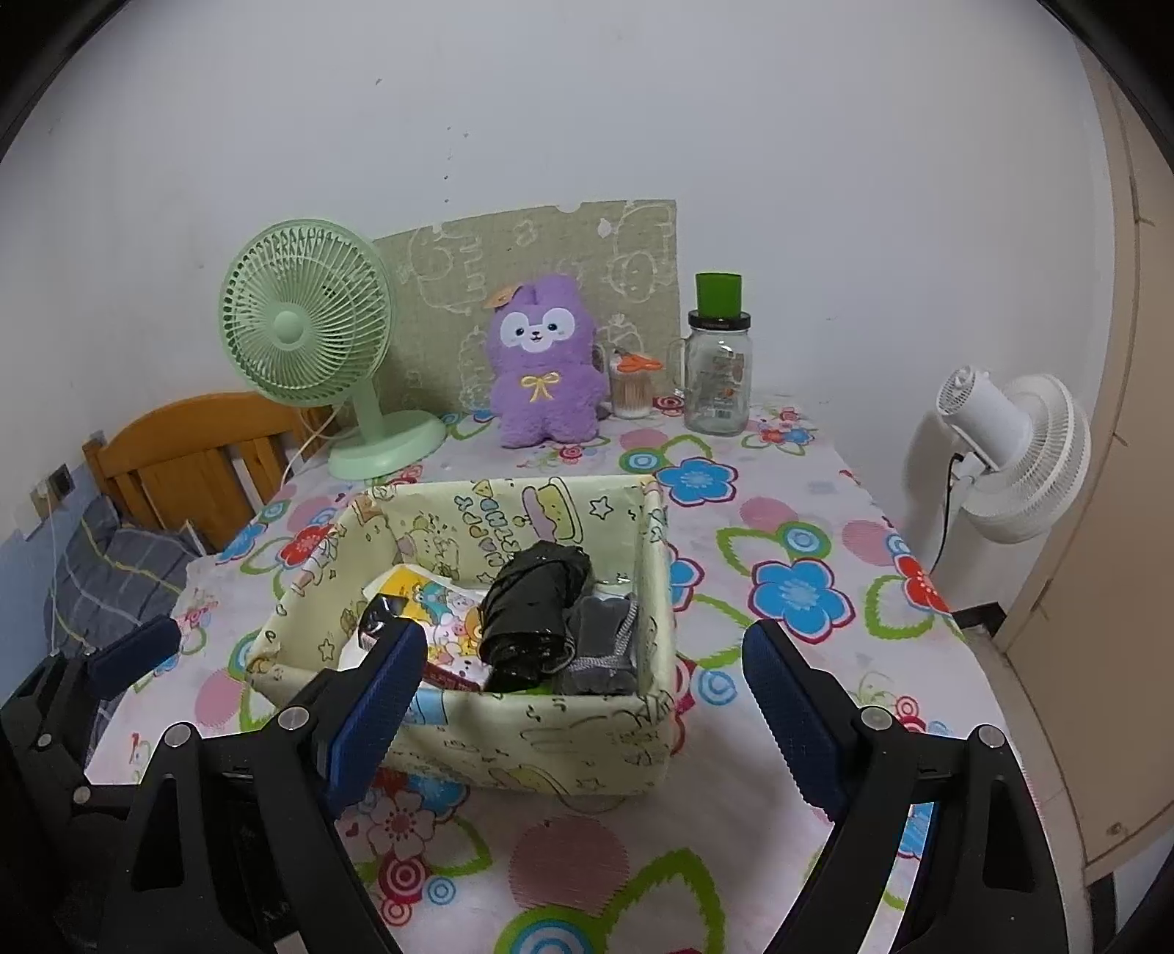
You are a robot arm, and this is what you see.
In this picture, how far from the camera is the purple plush toy? Reply in plain English. -> About 49.6 centimeters from the camera.
Is the purple plush toy small enough across to fit a 20 centimeters opening? -> yes
Identify whichever of the green desk fan and the pale yellow cartoon-print fabric box lies farther from the camera. Reply in plain English. -> I'd go with the green desk fan.
